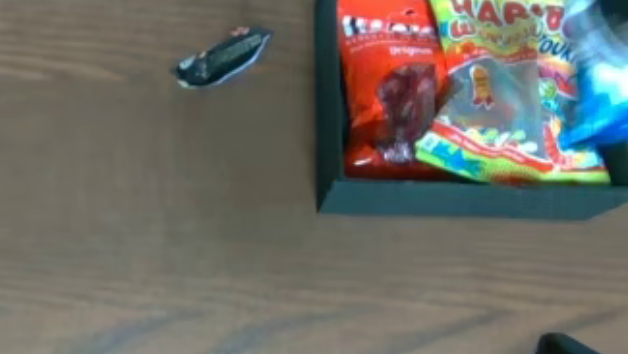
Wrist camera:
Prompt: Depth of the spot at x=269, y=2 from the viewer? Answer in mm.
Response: The spot at x=269, y=2 has a depth from the camera of 527 mm.

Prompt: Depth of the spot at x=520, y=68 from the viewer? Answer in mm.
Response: The spot at x=520, y=68 has a depth from the camera of 430 mm.

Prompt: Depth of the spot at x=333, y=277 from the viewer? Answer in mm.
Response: The spot at x=333, y=277 has a depth from the camera of 463 mm.

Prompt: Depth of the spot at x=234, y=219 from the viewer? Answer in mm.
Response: The spot at x=234, y=219 has a depth from the camera of 466 mm.

